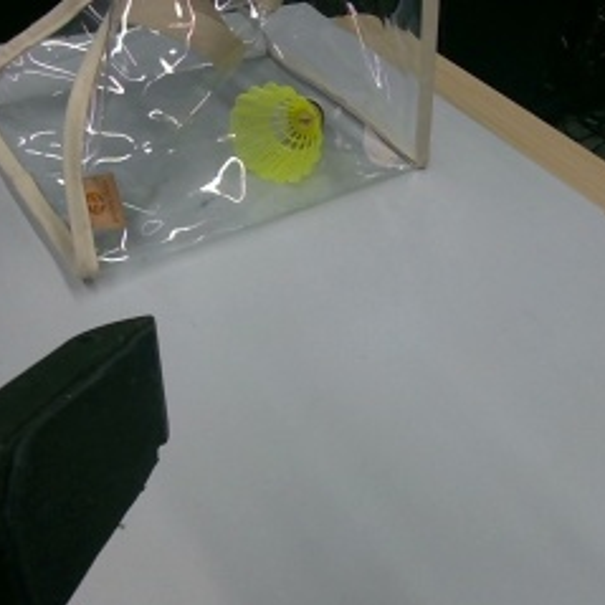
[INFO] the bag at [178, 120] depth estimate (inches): 16
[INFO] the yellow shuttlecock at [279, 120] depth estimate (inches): 14
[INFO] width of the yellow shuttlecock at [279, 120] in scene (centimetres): 6
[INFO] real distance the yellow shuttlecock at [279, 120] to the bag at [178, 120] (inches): 4
